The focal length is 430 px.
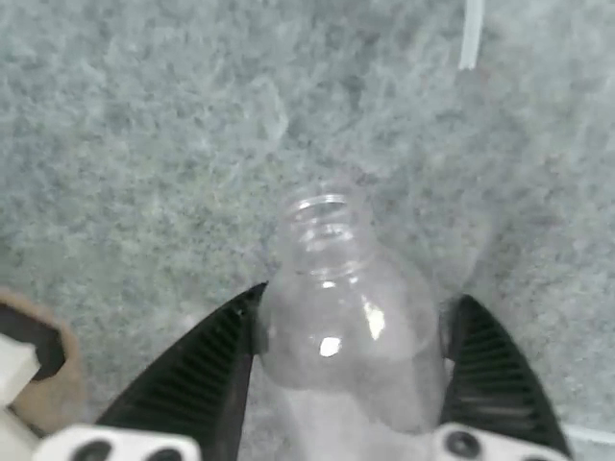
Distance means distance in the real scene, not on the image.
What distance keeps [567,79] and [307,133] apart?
6.5cm

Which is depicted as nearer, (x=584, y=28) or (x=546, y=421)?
(x=546, y=421)

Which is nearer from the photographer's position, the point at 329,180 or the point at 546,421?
the point at 546,421

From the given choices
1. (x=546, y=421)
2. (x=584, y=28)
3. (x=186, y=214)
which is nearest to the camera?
(x=546, y=421)

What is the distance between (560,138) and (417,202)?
0.039 metres

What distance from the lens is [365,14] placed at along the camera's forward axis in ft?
0.333

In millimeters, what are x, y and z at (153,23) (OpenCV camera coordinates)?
(-39, -50, 103)

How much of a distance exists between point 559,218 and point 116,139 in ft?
0.403

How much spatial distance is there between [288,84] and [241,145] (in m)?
0.020

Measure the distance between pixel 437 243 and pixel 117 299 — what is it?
0.328 ft

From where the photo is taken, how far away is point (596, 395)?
0.148 m

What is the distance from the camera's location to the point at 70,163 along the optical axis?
0.119 metres

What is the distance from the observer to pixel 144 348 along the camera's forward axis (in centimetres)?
14.5

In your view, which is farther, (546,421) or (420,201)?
(420,201)

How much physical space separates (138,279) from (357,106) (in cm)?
8.4

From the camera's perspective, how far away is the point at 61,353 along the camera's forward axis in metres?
0.147

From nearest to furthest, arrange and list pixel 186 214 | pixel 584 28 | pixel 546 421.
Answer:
1. pixel 546 421
2. pixel 584 28
3. pixel 186 214

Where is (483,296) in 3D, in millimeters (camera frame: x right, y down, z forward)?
(51, 20, 133)

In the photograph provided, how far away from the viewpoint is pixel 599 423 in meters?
0.153

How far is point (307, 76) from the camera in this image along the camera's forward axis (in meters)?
0.107

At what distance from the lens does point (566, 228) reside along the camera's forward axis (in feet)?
0.403

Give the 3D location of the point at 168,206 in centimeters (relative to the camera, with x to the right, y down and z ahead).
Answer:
(-4.2, -0.7, 12.3)

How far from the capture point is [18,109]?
113mm
